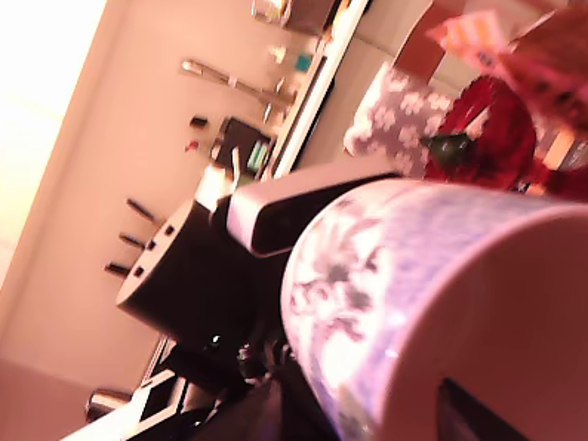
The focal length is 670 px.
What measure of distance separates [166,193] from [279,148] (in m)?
0.438

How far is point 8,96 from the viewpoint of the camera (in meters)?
2.116

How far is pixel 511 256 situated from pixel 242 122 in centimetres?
217.8

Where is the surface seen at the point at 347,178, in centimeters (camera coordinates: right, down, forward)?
(2.1, -1.7, 26.7)

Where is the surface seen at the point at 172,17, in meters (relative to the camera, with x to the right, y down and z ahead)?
(-0.385, -0.652, 2.246)

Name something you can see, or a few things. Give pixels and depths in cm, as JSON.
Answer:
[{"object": "cup", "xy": [514, 330], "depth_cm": 18.6}]

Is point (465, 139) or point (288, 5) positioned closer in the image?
point (465, 139)

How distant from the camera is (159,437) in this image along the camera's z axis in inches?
13.79

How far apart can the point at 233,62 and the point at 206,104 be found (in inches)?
6.46

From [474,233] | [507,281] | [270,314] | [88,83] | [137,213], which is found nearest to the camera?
[474,233]

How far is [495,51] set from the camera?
0.598 metres

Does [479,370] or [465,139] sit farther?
[465,139]

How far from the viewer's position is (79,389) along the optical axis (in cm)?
251.9

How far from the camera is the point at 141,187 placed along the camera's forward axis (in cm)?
237.1

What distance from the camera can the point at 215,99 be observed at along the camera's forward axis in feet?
7.614

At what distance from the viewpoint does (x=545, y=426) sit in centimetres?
17.1

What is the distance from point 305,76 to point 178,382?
197.7 centimetres

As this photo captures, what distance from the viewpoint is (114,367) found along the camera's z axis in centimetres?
250.8
